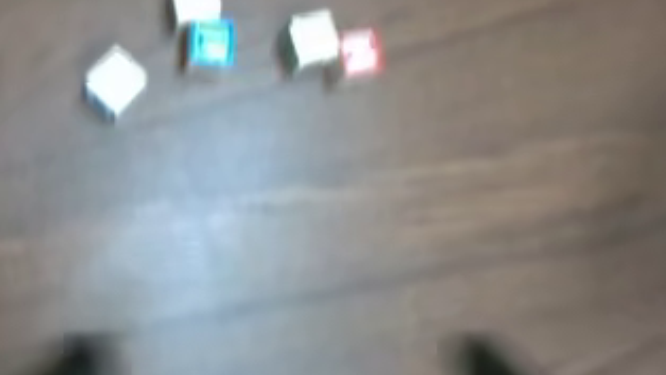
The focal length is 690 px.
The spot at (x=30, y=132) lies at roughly 0.44 meters from the camera.
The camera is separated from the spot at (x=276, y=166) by 0.49 meters.
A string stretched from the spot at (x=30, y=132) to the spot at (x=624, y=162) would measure 0.47 meters.
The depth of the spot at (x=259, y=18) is 0.51 meters.
